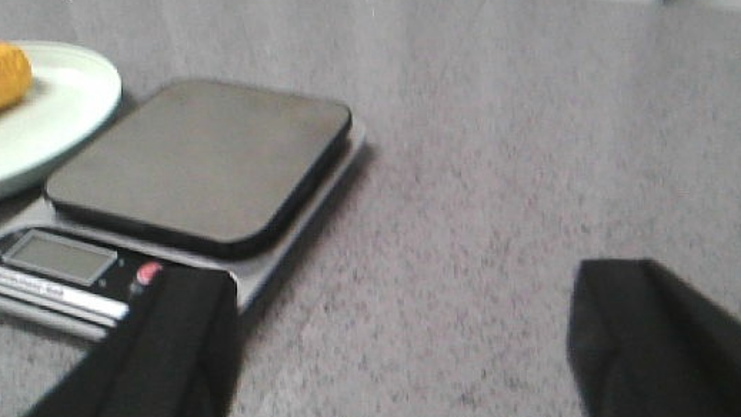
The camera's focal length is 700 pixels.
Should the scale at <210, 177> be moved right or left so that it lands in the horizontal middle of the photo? right
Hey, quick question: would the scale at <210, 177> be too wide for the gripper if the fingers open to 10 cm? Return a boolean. True
